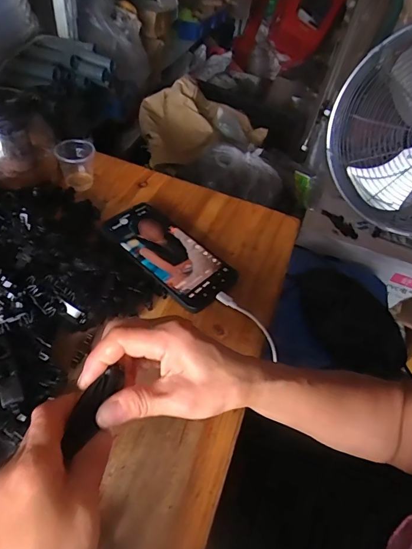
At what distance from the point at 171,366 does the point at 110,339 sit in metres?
0.04

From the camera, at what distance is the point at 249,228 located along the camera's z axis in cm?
50.6

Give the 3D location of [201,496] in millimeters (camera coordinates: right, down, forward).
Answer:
(-4, 171, 297)

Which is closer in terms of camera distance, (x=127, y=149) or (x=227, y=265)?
(x=227, y=265)

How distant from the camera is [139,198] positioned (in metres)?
0.52

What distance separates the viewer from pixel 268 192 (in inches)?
33.61

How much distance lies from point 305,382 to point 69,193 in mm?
389

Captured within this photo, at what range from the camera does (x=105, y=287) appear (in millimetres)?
396

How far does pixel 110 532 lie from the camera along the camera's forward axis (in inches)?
10.94

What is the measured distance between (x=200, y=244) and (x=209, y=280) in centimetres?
5.6

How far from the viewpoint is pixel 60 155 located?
50.2cm

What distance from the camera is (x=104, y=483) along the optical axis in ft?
0.98

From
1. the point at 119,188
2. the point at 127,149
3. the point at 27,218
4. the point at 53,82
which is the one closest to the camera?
the point at 27,218

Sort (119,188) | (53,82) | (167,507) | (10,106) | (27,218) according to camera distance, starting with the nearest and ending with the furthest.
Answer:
(167,507), (27,218), (10,106), (119,188), (53,82)

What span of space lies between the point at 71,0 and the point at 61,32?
8.3cm

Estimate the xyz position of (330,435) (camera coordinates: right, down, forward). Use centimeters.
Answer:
(10.8, 13.9, 33.3)

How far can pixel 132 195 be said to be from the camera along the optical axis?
1.749ft

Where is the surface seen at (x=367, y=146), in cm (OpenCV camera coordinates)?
(40.5, -32.2, 94.7)

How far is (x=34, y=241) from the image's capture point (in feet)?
1.30

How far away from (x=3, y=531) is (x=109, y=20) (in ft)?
4.43

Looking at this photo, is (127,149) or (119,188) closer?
(119,188)

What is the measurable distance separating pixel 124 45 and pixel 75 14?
0.18 m

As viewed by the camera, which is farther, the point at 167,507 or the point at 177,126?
the point at 177,126
